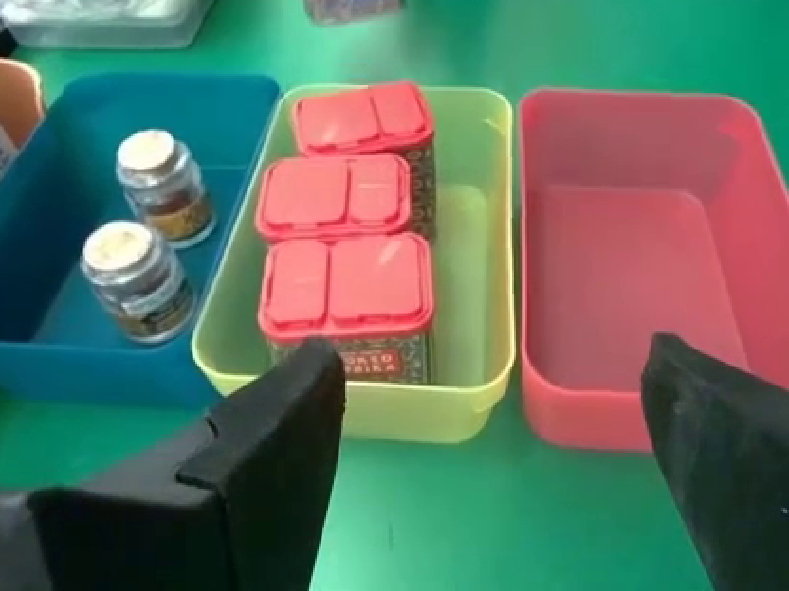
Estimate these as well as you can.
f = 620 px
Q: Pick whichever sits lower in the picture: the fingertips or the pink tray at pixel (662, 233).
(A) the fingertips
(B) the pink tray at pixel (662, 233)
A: (A)
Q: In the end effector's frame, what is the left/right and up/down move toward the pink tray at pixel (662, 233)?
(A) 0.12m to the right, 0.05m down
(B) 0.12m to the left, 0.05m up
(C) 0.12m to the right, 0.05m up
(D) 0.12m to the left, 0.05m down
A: (A)
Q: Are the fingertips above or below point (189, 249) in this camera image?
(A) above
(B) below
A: (B)
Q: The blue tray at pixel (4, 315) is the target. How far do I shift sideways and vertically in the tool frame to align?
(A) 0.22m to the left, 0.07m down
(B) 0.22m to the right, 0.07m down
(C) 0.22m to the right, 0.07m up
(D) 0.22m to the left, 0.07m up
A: (A)
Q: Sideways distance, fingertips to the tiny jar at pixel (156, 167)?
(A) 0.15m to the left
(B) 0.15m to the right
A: (A)
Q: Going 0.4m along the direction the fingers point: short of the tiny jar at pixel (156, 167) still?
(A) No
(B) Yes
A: (A)
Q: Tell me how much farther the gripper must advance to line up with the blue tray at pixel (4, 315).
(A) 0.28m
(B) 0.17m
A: (B)
